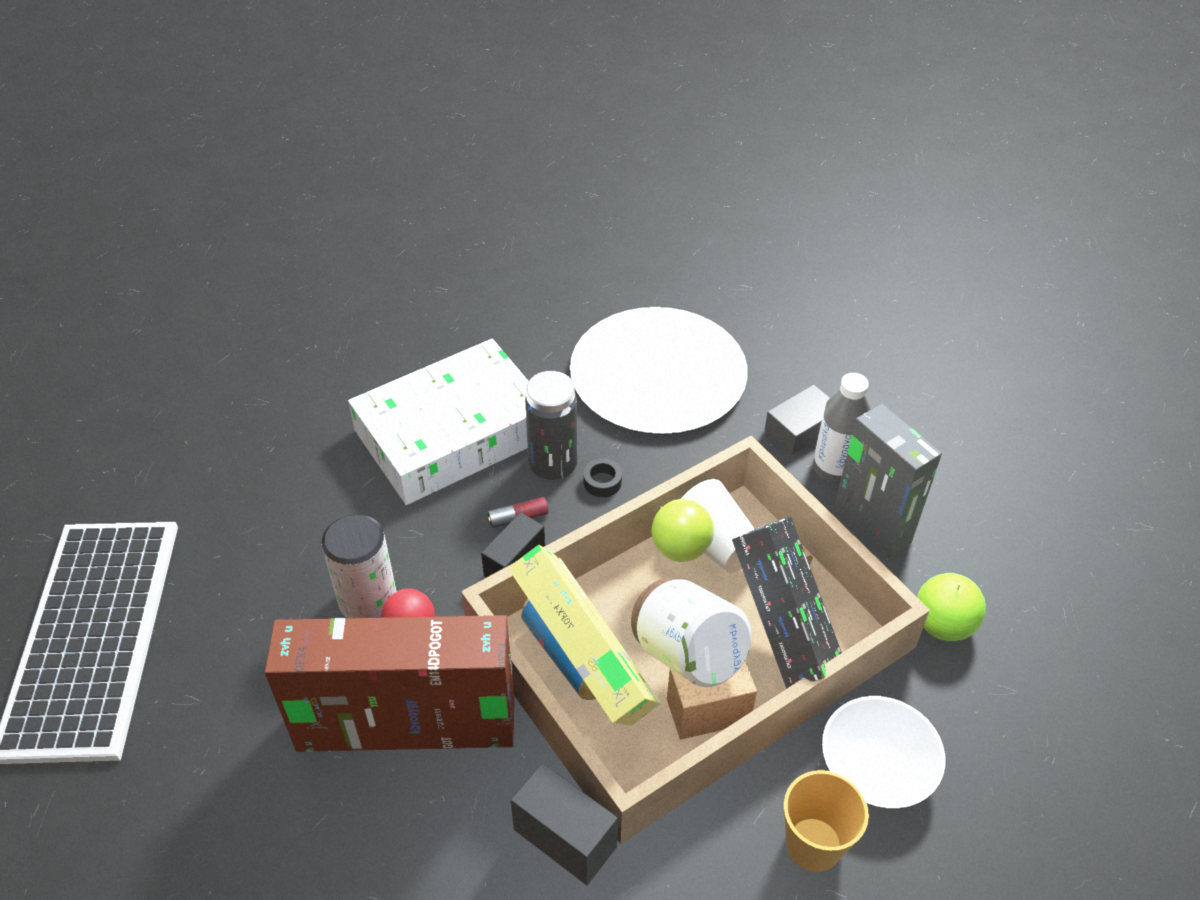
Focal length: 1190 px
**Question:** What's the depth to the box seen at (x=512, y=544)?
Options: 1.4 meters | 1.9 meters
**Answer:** 1.4 meters

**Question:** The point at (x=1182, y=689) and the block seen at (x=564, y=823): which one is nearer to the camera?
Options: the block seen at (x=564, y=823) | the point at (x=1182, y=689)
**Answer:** the block seen at (x=564, y=823)

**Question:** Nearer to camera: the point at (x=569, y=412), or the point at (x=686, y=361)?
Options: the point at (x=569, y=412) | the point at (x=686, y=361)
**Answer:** the point at (x=569, y=412)

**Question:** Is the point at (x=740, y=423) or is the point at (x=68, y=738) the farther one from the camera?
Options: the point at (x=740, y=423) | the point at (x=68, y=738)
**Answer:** the point at (x=740, y=423)

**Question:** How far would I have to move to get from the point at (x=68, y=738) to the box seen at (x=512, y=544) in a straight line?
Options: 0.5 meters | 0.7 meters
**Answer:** 0.5 meters

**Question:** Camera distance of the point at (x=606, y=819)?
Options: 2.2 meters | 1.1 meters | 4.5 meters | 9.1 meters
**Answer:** 1.1 meters

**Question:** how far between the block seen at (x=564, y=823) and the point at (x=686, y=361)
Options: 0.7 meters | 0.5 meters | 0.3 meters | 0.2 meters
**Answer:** 0.7 meters

